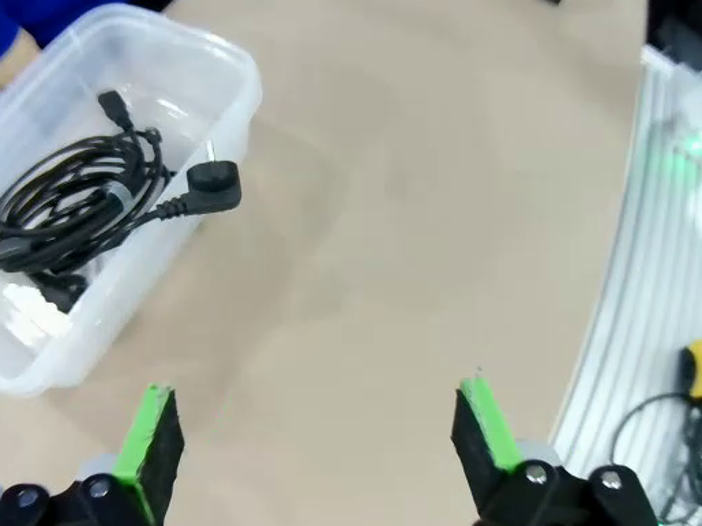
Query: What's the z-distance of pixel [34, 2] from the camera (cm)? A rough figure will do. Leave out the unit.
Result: 50
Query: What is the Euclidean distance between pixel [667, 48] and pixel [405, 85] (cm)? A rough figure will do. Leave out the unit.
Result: 223
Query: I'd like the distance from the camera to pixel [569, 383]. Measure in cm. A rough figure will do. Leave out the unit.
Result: 43
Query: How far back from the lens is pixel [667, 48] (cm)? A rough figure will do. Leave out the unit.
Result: 193
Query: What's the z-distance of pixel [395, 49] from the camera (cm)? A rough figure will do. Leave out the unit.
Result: 54
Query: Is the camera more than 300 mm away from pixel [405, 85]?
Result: yes
